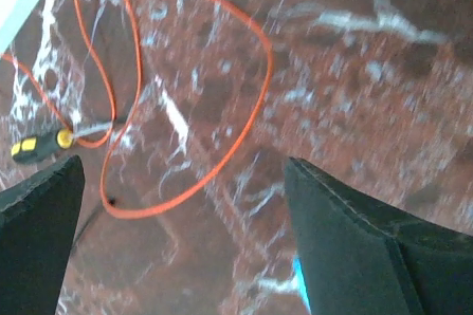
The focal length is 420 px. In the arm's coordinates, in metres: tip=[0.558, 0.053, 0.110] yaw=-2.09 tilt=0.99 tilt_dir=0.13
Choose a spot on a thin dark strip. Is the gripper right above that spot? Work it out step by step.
Thin dark strip: pixel (87, 222)
Where the gripper would land: (295, 128)
Gap right in the picture ≈ -0.199 m
Gap up in the picture ≈ -0.109 m
Picture right, in the arm's axes = (cos(yaw), sin(yaw)) = (cos(-2.09), sin(-2.09)) = (-0.496, -0.868)
Picture up, in the arm's axes = (-sin(yaw), cos(yaw)) = (0.868, -0.496)
Move = gap right × picture right + gap up × picture up = -0.199 × (-0.496, -0.868) + (-0.109) × (0.868, -0.496) = (0.004, 0.227) m
Goal = tip + move = (0.558, 0.053) + (0.004, 0.227) = (0.562, 0.280) m
Distance to move = √(0.004² + 0.227²) = 0.227 m
Lined up (within 0.02 m)? 0.227 ≥ 0.02, so no
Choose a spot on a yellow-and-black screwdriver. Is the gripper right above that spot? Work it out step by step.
Yellow-and-black screwdriver: pixel (40, 145)
Where the gripper would land: (295, 128)
Gap right in the picture ≈ -0.231 m
Gap up in the picture ≈ -0.041 m
Picture right, in the arm's axes = (cos(yaw), sin(yaw)) = (cos(-2.09), sin(-2.09)) = (-0.496, -0.868)
Picture up, in the arm's axes = (-sin(yaw), cos(yaw)) = (0.868, -0.496)
Move = gap right × picture right + gap up × picture up = -0.231 × (-0.496, -0.868) + (-0.041) × (0.868, -0.496) = (0.079, 0.221) m
Goal = tip + move = (0.558, 0.053) + (0.079, 0.221) = (0.637, 0.274) m
Distance to move = √(0.079² + 0.221²) = 0.235 m
Lined up (within 0.02 m)? 0.235 ≥ 0.02, so no
